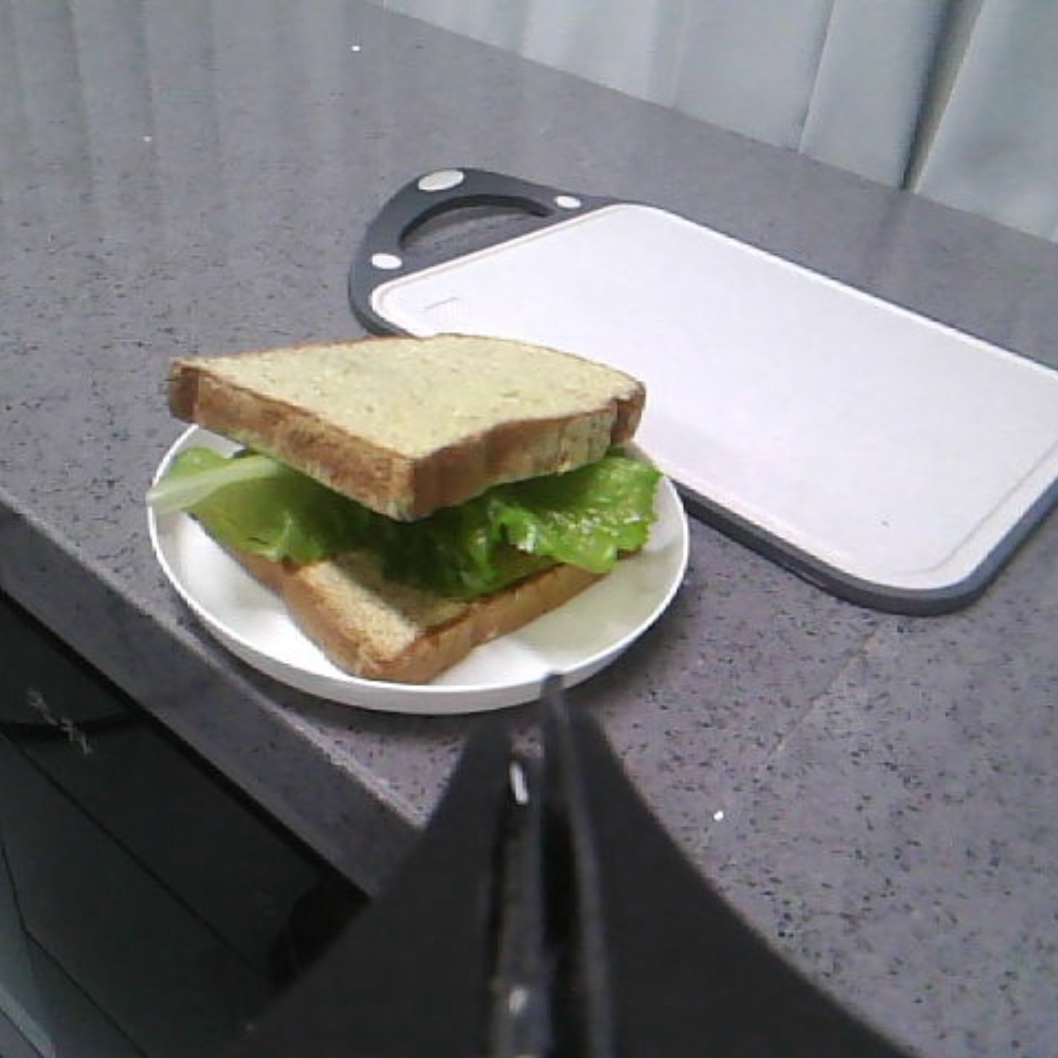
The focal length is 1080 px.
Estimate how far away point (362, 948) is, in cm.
7.3
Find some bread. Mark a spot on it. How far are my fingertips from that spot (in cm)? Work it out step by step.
Where the fingertips would meet: at (543, 801), depth ≈ 11.7 cm
Bread: at (505, 408), depth ≈ 33.6 cm
Ahead = object depth − fingertip depth = 33.6 − 11.7 = 21.9 cm
Right of the fingertips ≈ -0.6 cm
Down from the fingertips ≈ -6.1 cm
Distance = √(ahead² + right² + down²) = √(21.9² + (-0.6)² + (-6.1)²) = 22.7 cm
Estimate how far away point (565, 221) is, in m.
0.633
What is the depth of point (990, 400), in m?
0.517
